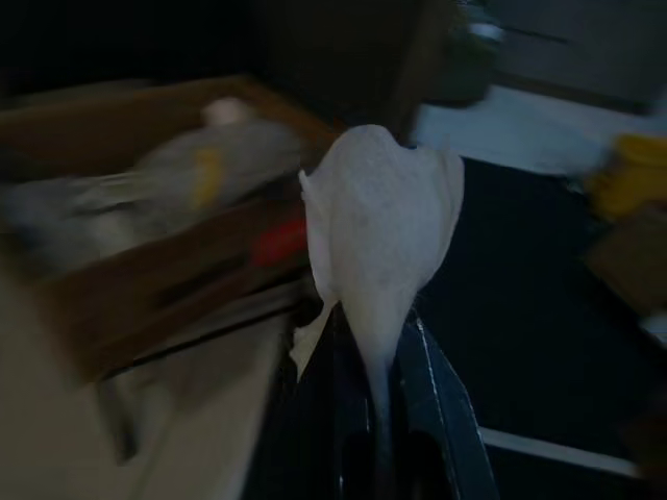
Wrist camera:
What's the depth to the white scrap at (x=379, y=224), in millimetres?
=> approximately 85 millimetres
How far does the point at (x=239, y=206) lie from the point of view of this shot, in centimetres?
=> approximately 51.4 centimetres
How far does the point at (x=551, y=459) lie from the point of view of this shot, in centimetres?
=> approximately 93.0 centimetres
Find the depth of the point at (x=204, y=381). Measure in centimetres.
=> approximately 93.5 centimetres
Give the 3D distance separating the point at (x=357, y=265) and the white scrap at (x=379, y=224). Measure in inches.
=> approximately 0.4 inches
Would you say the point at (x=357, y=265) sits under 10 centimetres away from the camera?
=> yes
